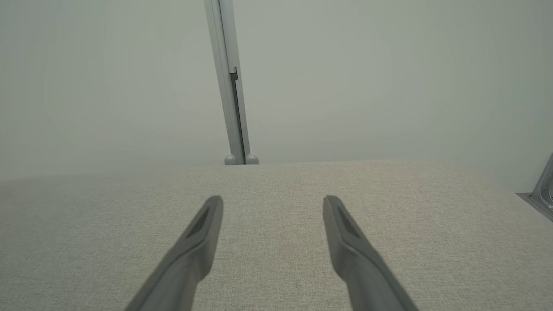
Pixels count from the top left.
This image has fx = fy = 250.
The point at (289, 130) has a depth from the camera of 77 centimeters.
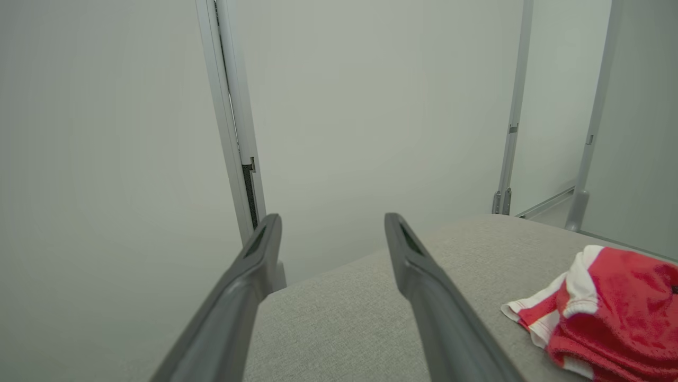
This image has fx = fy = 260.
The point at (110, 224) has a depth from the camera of 47 centimeters.
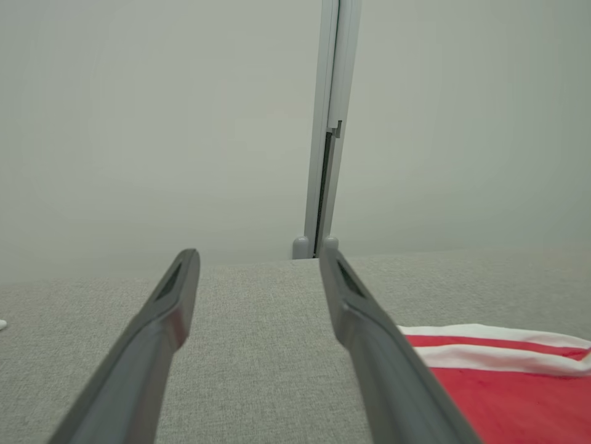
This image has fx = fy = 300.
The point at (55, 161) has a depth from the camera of 55 centimeters.
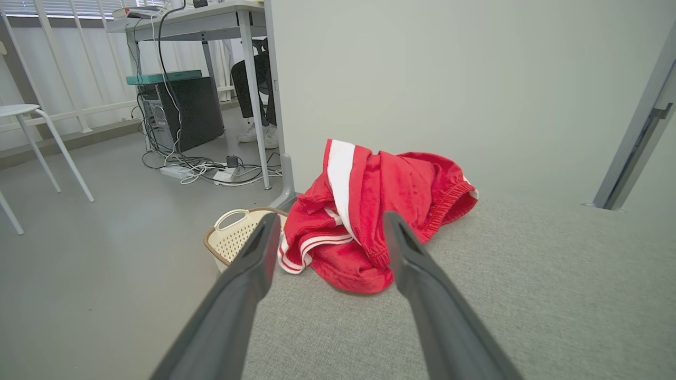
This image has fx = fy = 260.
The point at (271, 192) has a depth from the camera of 135 centimeters.
